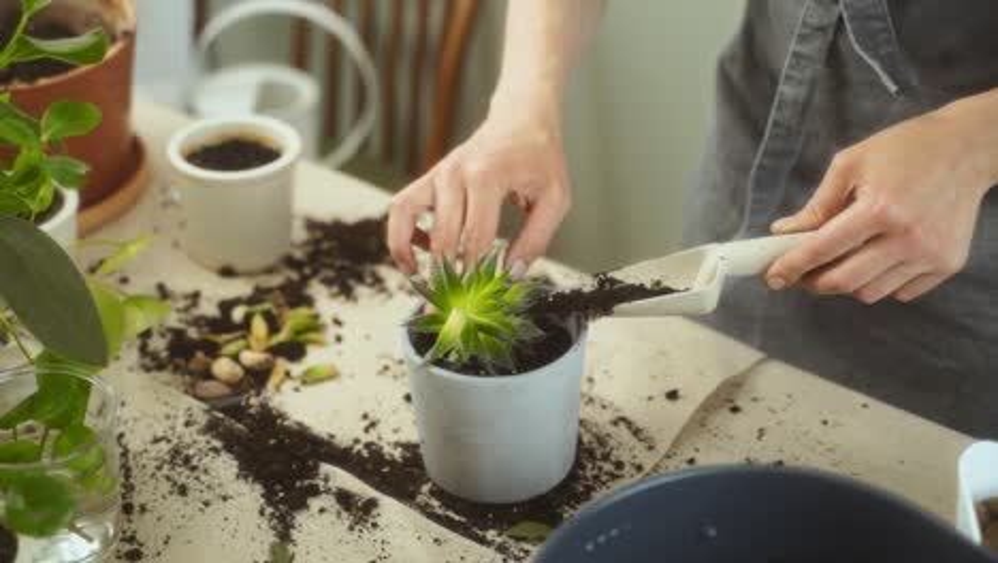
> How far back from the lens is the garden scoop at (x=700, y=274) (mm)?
I'd say 1305 millimetres.
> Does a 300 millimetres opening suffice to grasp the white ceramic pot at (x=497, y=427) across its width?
yes
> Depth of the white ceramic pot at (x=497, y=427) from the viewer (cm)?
About 129.7 centimetres.
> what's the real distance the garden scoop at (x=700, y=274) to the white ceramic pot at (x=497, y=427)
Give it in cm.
Approximately 17.2 centimetres.
